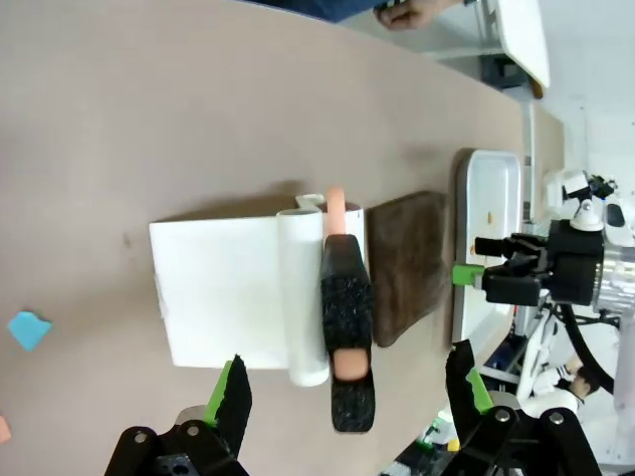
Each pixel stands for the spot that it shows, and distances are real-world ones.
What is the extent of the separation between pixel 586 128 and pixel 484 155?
120.27 inches

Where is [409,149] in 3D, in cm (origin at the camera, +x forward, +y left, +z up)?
(41.8, -10.9, 10.6)

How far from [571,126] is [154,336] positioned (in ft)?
11.780

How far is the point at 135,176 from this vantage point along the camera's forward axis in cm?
20.9

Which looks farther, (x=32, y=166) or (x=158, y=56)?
(x=158, y=56)

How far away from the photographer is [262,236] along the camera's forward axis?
0.698 feet

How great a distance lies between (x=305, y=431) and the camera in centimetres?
34.8

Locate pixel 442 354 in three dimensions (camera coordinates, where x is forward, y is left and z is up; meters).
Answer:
(0.563, -0.209, -0.194)

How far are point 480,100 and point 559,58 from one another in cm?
308.4

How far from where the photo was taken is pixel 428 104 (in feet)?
1.449

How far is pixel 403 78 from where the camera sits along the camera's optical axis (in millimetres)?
396

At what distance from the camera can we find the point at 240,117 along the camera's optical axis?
0.257m

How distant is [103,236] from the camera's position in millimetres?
199

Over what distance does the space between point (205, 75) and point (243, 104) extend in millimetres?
38

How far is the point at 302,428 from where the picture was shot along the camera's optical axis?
1.130ft

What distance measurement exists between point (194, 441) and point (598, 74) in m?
3.676

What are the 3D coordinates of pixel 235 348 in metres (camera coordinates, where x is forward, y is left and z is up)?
(0.230, 0.054, -0.073)

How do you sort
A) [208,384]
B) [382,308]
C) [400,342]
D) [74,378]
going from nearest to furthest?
[74,378] → [208,384] → [382,308] → [400,342]

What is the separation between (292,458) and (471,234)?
0.446 metres

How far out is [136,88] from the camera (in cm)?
19.9

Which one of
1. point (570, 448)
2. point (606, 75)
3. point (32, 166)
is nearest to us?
point (570, 448)

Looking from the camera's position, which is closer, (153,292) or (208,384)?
(153,292)

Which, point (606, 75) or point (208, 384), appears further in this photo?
point (606, 75)
